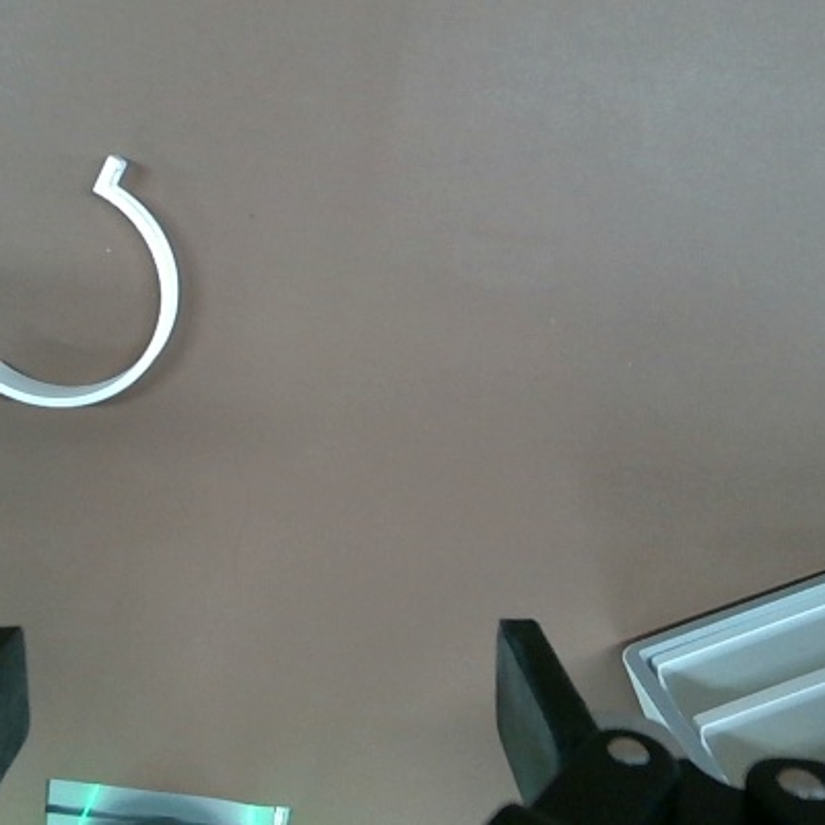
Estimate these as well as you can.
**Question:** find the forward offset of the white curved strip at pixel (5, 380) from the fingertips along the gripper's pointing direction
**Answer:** 39 centimetres

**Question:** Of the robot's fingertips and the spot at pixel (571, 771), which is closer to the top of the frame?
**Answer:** the robot's fingertips

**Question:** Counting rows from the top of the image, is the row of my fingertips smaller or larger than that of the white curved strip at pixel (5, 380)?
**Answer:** larger

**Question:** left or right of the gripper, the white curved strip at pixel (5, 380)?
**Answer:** left

